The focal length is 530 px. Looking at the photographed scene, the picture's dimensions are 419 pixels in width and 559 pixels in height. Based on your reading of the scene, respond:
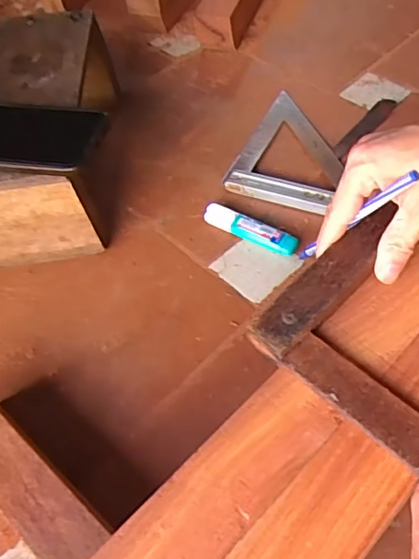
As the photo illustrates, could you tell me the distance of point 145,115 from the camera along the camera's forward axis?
2.309ft

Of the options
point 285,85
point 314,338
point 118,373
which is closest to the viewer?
point 314,338

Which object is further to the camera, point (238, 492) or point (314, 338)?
point (314, 338)

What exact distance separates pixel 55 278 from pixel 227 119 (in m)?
0.29

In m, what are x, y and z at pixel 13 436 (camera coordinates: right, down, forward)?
(-0.142, 0.116, 0.421)

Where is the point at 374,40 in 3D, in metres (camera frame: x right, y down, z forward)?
(0.238, -0.345, 0.740)

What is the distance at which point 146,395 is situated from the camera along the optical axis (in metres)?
0.48

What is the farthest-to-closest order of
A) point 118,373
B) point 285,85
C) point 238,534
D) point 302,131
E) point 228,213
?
1. point 285,85
2. point 302,131
3. point 228,213
4. point 118,373
5. point 238,534

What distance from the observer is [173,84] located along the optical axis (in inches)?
28.97

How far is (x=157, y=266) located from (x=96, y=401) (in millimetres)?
151

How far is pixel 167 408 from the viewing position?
1.537ft

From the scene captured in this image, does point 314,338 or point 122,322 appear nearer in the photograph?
point 314,338

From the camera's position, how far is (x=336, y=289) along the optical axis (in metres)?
0.36

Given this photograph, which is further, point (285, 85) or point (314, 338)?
point (285, 85)

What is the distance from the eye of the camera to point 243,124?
673mm

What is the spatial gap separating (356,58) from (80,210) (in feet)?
1.50

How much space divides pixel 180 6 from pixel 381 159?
718mm

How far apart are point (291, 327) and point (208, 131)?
1.272ft

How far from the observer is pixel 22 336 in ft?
1.75

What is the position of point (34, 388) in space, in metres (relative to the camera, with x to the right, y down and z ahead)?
(-0.152, 0.096, 0.502)

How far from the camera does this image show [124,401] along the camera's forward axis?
0.48 m

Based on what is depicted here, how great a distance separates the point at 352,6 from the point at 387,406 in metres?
0.73

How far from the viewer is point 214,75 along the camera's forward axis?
0.73m
